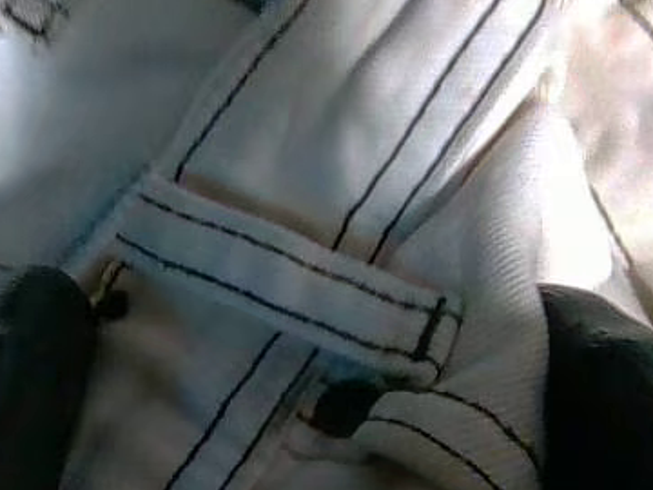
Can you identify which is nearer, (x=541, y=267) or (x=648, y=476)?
(x=648, y=476)

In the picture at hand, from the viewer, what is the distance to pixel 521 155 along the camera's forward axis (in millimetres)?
101

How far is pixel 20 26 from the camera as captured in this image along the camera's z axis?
0.104 meters

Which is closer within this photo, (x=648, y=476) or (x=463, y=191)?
(x=648, y=476)

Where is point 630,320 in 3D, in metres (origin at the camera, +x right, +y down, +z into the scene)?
(0.032, 0.008, 0.084)

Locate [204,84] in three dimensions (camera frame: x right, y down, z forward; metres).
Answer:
(-0.018, -0.024, 0.108)

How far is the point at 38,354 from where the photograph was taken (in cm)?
7.7

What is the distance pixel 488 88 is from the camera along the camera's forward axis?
10.2 centimetres

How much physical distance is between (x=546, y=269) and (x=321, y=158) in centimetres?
3.2

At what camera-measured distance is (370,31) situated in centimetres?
10.1

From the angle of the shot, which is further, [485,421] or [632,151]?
[632,151]

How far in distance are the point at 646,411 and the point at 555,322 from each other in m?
0.014

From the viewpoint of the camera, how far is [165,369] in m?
0.095

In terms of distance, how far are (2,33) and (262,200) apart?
48mm

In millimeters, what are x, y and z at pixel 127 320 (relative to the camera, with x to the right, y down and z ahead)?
(-27, 10, 97)

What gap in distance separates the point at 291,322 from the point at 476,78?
4.1 centimetres

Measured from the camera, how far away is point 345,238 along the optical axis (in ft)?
0.312

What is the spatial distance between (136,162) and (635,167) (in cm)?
7.7

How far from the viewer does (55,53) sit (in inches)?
4.19

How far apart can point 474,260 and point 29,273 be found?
0.056 meters

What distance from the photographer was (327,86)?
99 millimetres
